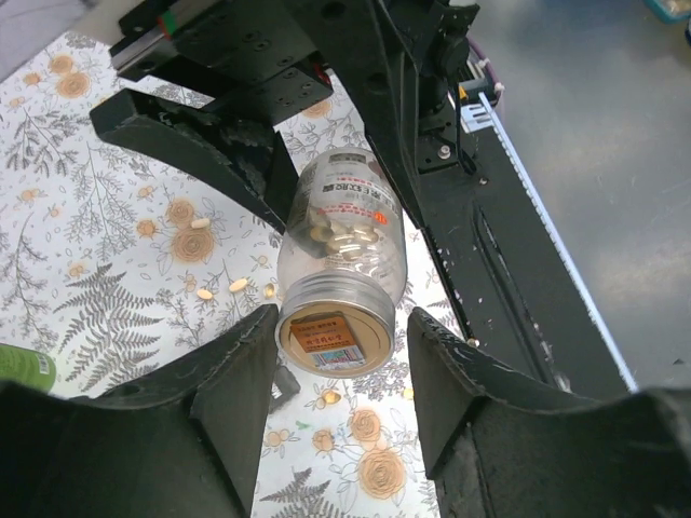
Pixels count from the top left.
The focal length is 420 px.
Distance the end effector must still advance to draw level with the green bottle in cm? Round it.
The remaining forward travel before the fingers are even with the green bottle is 8 cm.
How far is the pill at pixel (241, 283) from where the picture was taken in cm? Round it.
The camera is separated from the pill at pixel (241, 283) by 42 cm.
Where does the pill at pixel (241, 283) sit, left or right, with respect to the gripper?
With respect to the fingers, the pill at pixel (241, 283) is located on the left.
